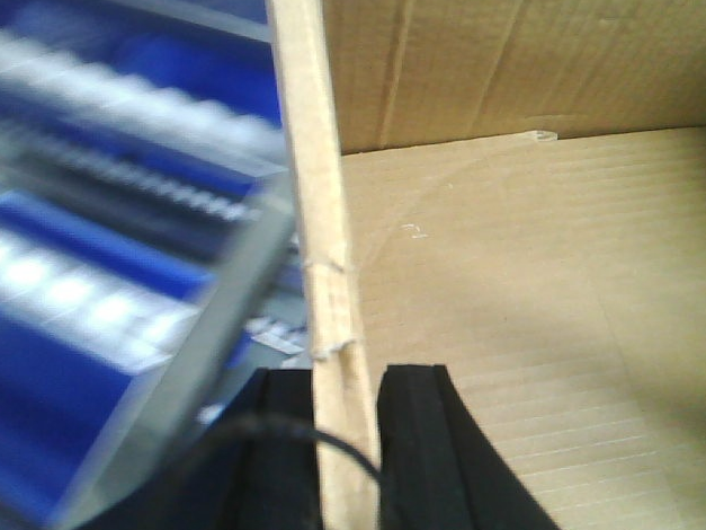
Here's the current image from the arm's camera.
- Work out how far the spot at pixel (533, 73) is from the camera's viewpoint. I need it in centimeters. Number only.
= 30.0
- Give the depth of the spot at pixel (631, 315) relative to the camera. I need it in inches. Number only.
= 12.2
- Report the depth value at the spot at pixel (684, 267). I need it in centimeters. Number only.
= 32.1
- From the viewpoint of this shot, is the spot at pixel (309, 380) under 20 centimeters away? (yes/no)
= Yes.
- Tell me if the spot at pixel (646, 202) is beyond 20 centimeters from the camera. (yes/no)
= Yes.
